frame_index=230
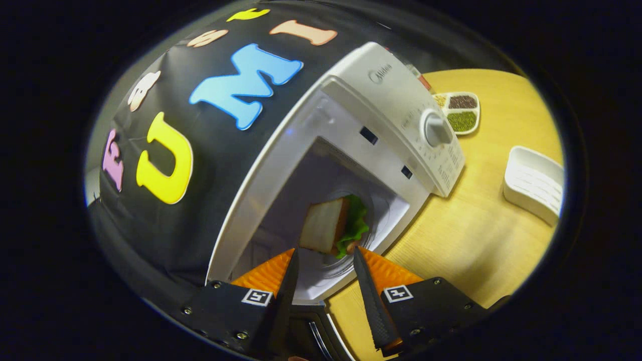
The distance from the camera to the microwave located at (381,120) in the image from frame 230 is 11.6 cm.
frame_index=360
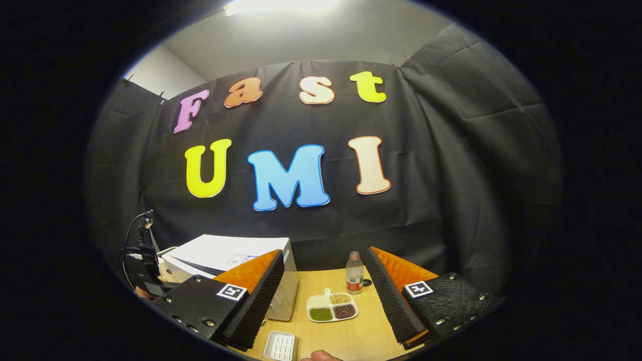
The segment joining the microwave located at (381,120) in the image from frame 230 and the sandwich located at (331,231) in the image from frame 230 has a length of 20.8 cm.
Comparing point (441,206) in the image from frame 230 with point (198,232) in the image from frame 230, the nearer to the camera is point (441,206) in the image from frame 230.
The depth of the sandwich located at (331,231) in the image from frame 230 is 25.6 cm.
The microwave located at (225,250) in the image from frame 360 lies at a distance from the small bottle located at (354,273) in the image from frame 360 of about 43.5 cm.
